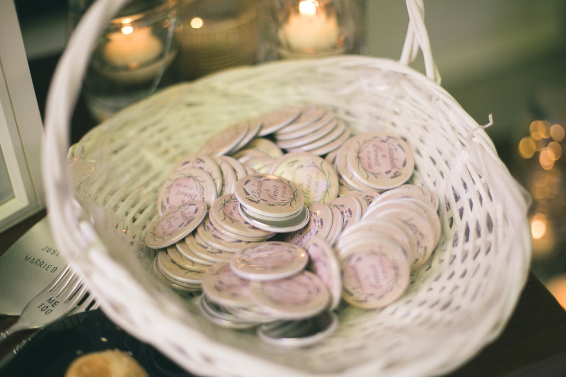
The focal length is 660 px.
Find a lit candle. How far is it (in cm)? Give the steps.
Pixel: (133, 54)
Endpoints: (129, 82), (135, 28)
Size in the image = sqrt((135 - 129)^2 + (82 - 28)^2) = 54 px
Real size: about 4.2 cm
Depth = focal length * real size / size in the image = 660 * 4.2 / 54 = 51.3 cm
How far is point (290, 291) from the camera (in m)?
0.352
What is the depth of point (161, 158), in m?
0.455
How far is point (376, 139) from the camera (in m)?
0.442
